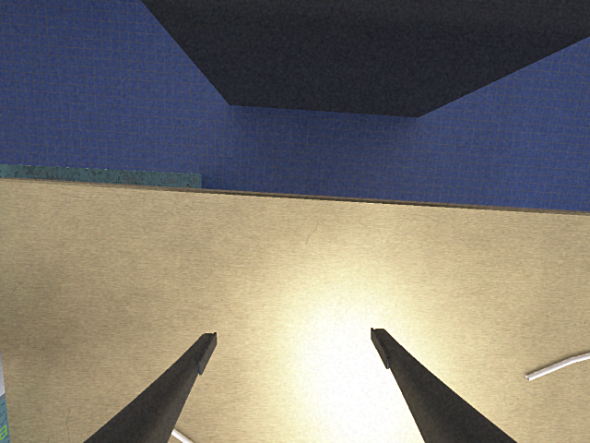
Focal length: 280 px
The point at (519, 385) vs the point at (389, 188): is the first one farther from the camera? no
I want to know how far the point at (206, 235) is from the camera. about 0.235 m
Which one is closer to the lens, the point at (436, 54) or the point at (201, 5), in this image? the point at (201, 5)
